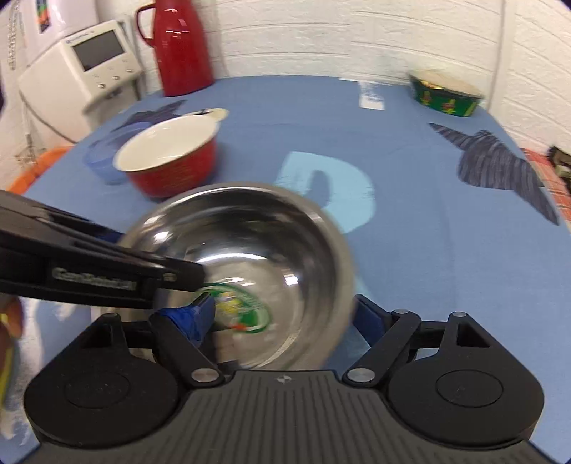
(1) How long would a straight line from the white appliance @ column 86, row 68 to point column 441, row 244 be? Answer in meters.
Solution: 0.803 m
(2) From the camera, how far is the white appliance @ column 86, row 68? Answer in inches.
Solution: 17.1 in
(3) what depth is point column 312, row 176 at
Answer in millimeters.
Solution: 257 mm
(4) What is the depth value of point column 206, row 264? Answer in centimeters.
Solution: 16.6 cm
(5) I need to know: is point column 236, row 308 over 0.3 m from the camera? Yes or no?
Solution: No
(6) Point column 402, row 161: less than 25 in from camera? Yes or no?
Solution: Yes
